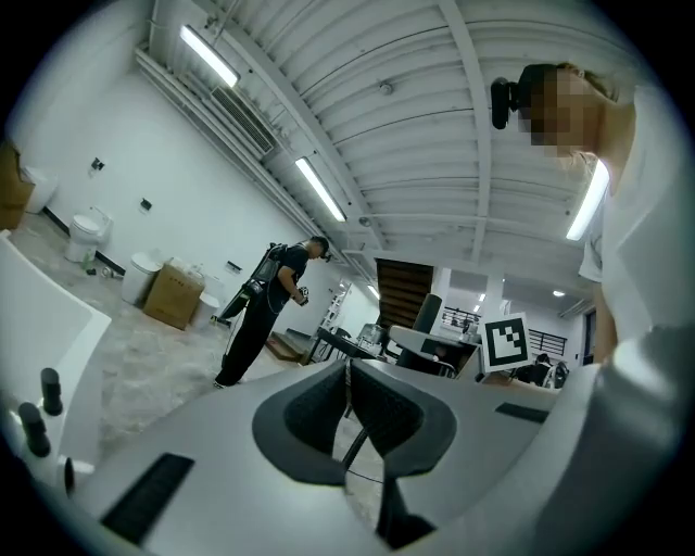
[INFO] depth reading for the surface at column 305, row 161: 6 ft
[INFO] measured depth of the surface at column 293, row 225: 11 ft
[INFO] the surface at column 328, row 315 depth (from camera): 16 ft
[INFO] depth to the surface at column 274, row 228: 10 ft
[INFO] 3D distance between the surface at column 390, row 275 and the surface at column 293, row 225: 8 ft
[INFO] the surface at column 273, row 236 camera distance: 10 ft
